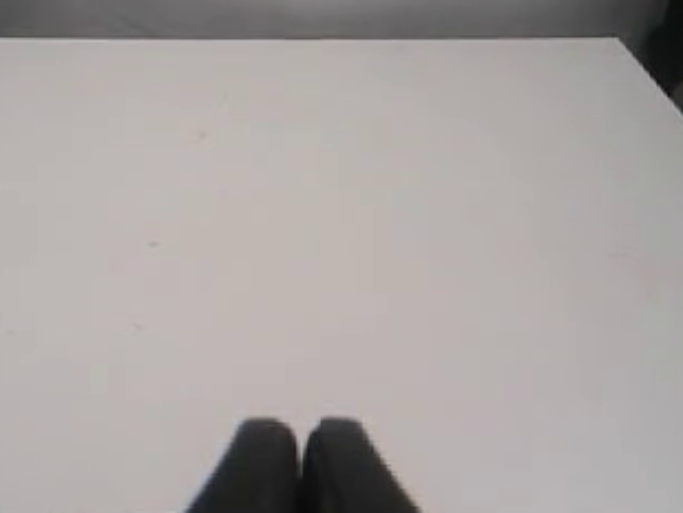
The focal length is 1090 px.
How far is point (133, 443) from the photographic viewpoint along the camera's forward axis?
0.377 meters

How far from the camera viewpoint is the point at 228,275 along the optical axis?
466mm

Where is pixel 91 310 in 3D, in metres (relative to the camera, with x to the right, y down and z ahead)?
(-0.102, 0.022, 0.439)

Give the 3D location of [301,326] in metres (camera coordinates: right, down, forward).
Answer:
(-0.016, 0.028, 0.440)

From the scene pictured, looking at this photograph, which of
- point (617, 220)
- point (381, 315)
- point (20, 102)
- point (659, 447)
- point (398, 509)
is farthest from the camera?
point (20, 102)

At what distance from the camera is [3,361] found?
0.408 metres

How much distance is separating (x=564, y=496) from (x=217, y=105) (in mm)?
321

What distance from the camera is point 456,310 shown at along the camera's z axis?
45.6 cm

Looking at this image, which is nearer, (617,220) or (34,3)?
(617,220)

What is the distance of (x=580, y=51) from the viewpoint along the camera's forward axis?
700mm

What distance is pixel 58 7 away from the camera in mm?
744

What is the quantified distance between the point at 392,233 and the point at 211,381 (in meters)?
0.135

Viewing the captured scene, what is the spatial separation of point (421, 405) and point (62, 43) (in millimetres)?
376

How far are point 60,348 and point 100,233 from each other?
0.084 meters

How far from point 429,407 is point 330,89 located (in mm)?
277

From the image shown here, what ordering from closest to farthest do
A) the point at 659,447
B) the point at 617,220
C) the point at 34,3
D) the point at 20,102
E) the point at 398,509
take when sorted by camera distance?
the point at 398,509, the point at 659,447, the point at 617,220, the point at 20,102, the point at 34,3

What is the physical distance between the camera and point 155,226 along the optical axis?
1.621 feet

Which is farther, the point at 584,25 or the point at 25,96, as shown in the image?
the point at 584,25

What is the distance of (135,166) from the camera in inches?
21.25

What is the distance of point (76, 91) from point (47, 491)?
309mm

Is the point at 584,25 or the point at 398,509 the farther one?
the point at 584,25

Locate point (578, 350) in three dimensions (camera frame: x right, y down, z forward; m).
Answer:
(0.094, 0.037, 0.439)

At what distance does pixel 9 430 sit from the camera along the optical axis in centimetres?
37.7
